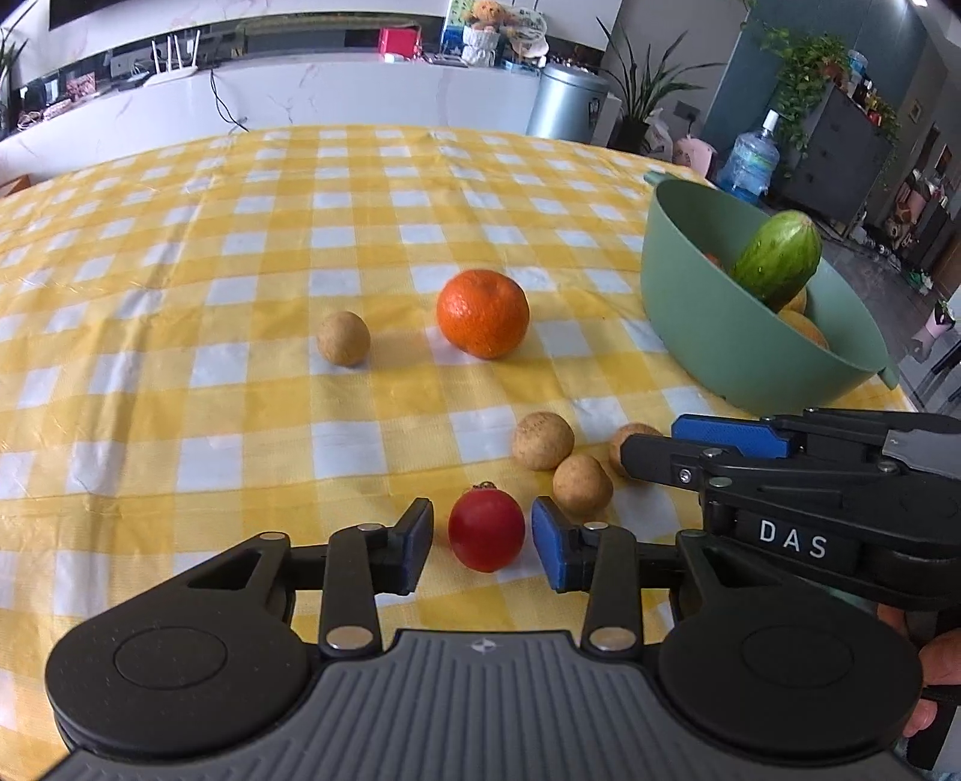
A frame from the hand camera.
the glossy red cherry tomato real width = 3 centimetres.
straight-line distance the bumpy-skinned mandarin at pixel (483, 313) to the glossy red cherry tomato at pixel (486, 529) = 10 centimetres.
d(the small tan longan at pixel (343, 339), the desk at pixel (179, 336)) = 10 centimetres.
